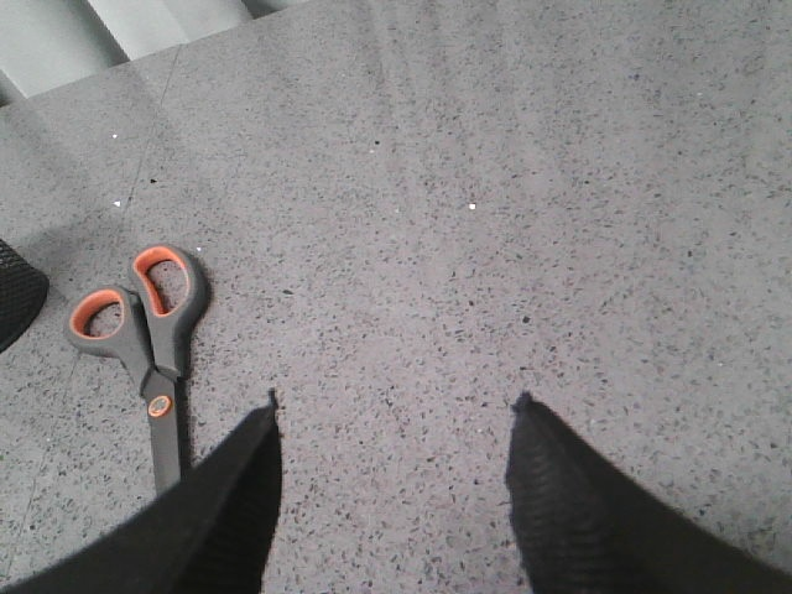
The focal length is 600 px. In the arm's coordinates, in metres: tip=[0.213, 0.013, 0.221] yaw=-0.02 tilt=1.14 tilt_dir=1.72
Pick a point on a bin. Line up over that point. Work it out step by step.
Bin: pixel (15, 291)
Going straight down, the gripper lands: below the image
Offset right in the image ≈ -0.271 m
Offset up in the image ≈ 0.196 m
Image right, in the arm's axes = (cos(yaw), sin(yaw)) = (cos(-0.02), sin(-0.02)) = (1.000, -0.020)
Image up, in the arm's axes = (-sin(yaw), cos(yaw)) = (0.020, 1.000)
Move = offset right × image right + offset up × image up = -0.271 × (1.000, -0.020) + 0.196 × (0.020, 1.000) = (-0.267, 0.201) m
Target = tip + move = (0.213, 0.013) + (-0.267, 0.201) = (-0.054, 0.214) m
Distance to move = √((-0.267)² + 0.201²) = 0.334 m
Lined up before the move (within 0.02 m)? 0.334 ≥ 0.02, so no
